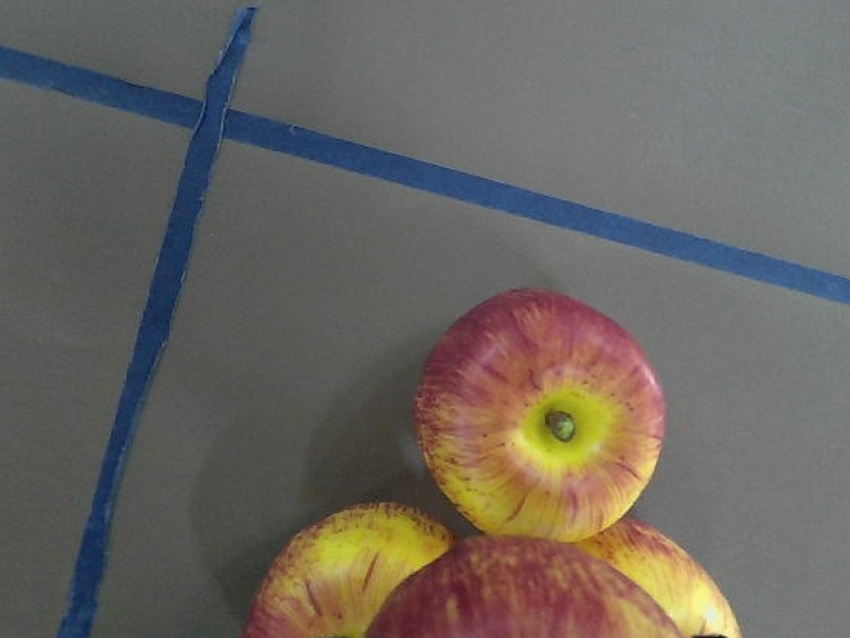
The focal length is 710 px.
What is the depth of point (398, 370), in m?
0.244
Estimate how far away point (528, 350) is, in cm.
19.5
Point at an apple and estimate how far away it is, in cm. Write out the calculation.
Pixel: (539, 402)
Opposite edges: (416, 401), (663, 426)
Apparent span = √((663 - 416)² + (426 - 401)²) = 248 px
Actual span ≈ 7.0 cm
Depth = focal length × actual span / apparent span = 710 × 7.0 / 248 = 20.0 cm
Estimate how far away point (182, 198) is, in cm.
23.4
